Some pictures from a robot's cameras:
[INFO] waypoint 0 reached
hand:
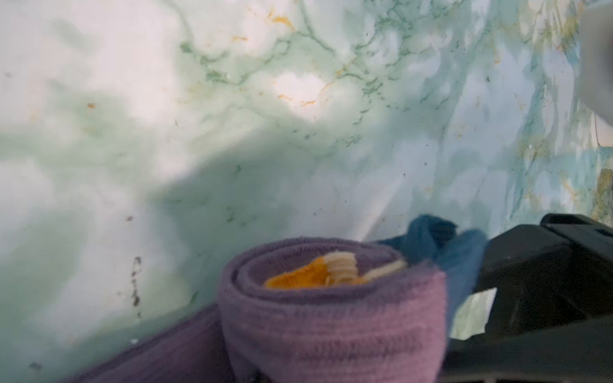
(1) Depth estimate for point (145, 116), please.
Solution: 8.1 centimetres
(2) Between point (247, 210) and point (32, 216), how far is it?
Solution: 5.5 centimetres
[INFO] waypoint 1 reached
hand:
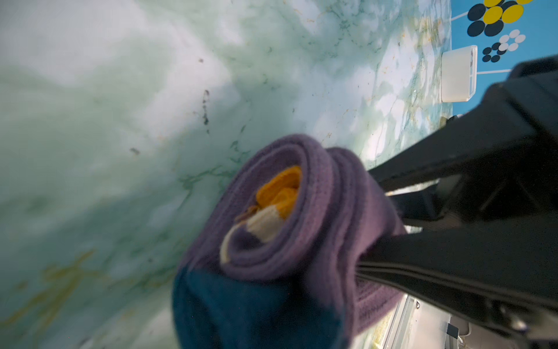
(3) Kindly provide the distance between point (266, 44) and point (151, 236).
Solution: 8.5 centimetres
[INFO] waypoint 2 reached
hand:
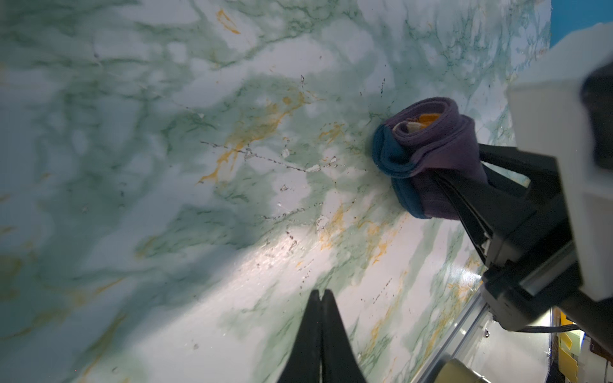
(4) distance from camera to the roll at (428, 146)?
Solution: 14.5 centimetres
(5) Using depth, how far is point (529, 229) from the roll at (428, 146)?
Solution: 6.6 centimetres
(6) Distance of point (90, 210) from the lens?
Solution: 8.5 centimetres
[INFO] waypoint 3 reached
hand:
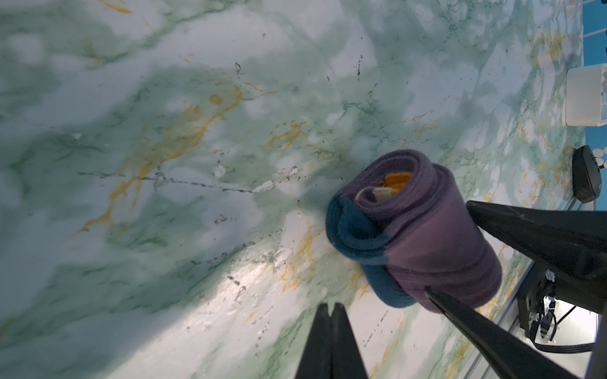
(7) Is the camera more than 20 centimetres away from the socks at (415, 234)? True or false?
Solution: False
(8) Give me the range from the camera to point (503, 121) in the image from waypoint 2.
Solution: 32.5 centimetres
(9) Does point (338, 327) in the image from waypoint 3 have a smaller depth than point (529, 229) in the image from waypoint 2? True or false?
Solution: True
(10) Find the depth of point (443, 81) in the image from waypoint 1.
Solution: 36.0 centimetres
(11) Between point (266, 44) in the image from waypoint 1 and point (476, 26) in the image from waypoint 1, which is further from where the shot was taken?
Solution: Point (476, 26) in the image from waypoint 1
